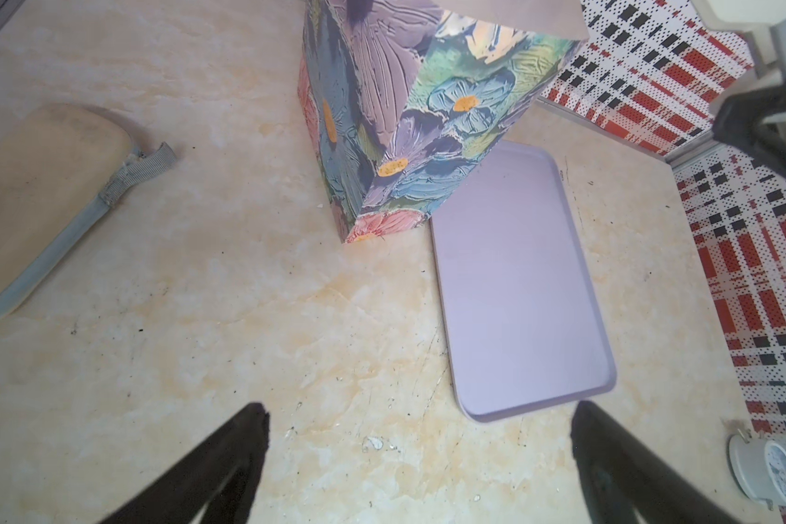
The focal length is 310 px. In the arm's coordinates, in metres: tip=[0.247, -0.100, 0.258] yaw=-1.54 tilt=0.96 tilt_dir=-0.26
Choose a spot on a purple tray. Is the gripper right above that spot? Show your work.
Purple tray: at (522, 281)
Going straight down, the gripper lands at: (320, 408)
Offset right in the image ~ 0.264 m
Offset up in the image ~ 0.150 m
Image right, in the arm's axes = (cos(yaw), sin(yaw)) = (cos(-1.54), sin(-1.54)) = (0.031, -1.000)
Image up, in the arm's axes = (-sin(yaw), cos(yaw)) = (1.000, 0.031)
Move = offset right * image right + offset up * image up = 0.264 * (0.031, -1.000) + 0.150 * (1.000, 0.031) = (0.158, -0.259) m
New position = tip + move = (0.247, -0.100) + (0.158, -0.259) = (0.405, -0.359) m
Distance to move = sqrt(0.158**2 + (-0.259)**2) = 0.303 m
Lined up (within 0.02 m)? 0.303 >= 0.02, so no
